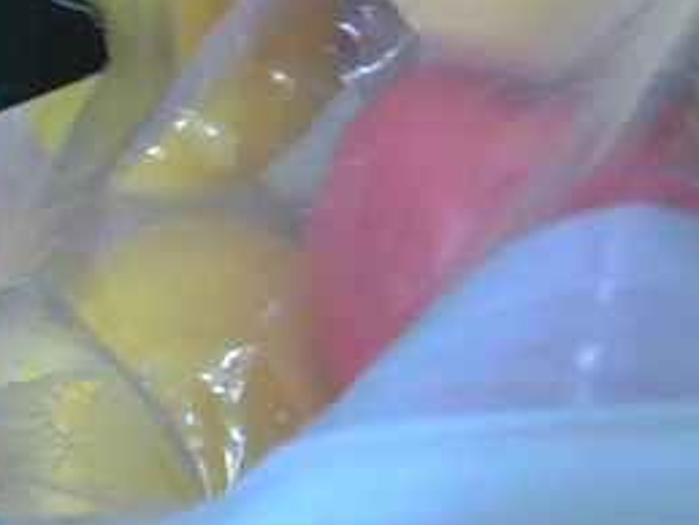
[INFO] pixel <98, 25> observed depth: 183 mm.
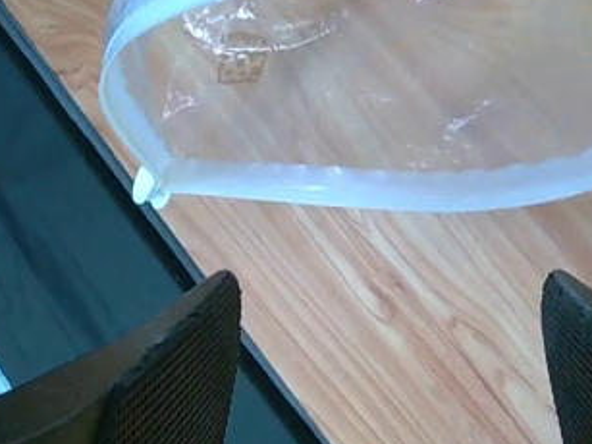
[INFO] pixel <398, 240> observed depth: 266 mm.
